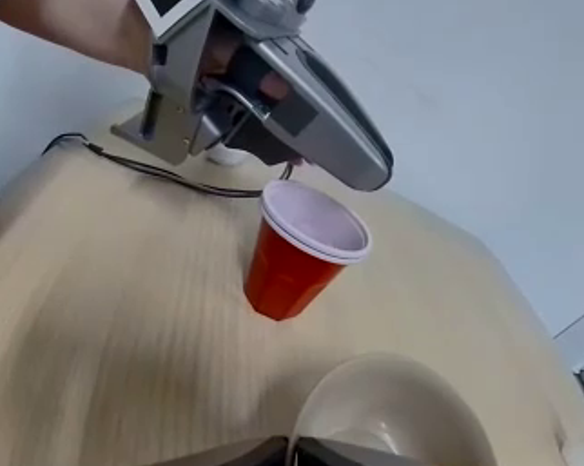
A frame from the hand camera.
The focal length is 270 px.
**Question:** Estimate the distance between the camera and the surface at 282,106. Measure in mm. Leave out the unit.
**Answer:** 145

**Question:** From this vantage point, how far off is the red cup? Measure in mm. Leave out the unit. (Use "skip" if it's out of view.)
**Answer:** 151

